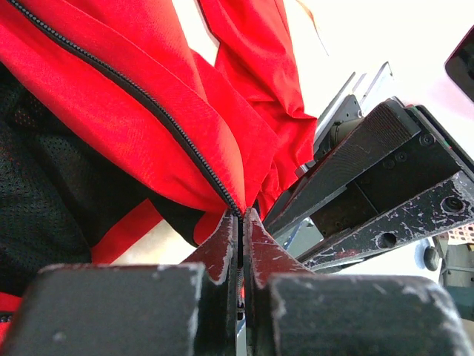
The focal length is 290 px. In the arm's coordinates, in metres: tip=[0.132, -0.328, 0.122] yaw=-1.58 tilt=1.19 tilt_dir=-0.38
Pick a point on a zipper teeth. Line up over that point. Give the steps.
Zipper teeth: pixel (33, 18)
Spot straight below the gripper: (153, 220)
Offset right in the picture ≈ -0.095 m
Offset up in the picture ≈ 0.083 m
Picture right, in the arm's axes = (cos(yaw), sin(yaw)) = (cos(-1.58), sin(-1.58)) = (-0.009, -1.000)
Picture up, in the arm's axes = (-sin(yaw), cos(yaw)) = (1.000, -0.009)
Move = offset right * picture right + offset up * picture up = -0.095 * (-0.009, -1.000) + 0.083 * (1.000, -0.009) = (0.084, 0.094) m
Goal = tip + move = (0.132, -0.328) + (0.084, 0.094) = (0.216, -0.234) m
Distance to move = sqrt(0.084^2 + 0.094^2) = 0.126 m
Lined up before moving (within 0.02 m)? 0.126 >= 0.02, so no
